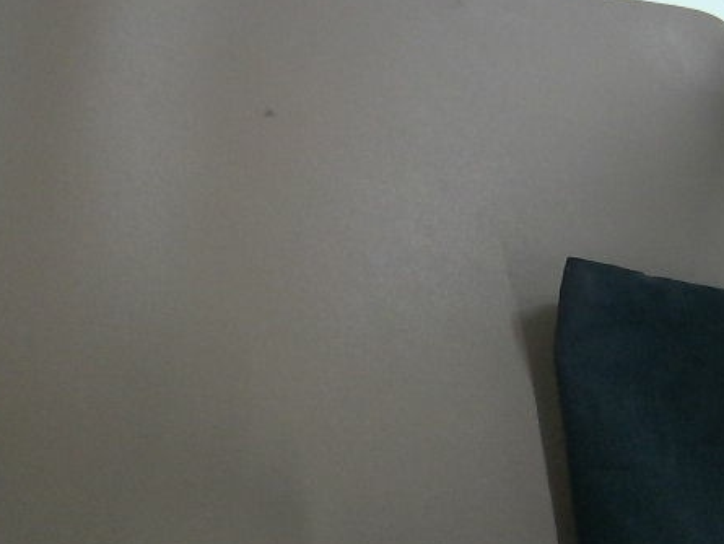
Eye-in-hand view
measured depth of the spot at pixel (186, 184): 25.1 centimeters
direct distance the spot at pixel (80, 157)–the spot at pixel (370, 41): 12.8 centimeters
deeper object, the spot at pixel (80, 157) vs the spot at pixel (370, 41): the spot at pixel (370, 41)
Euclidean the spot at pixel (275, 165)–the spot at pixel (326, 466): 10.6 centimeters
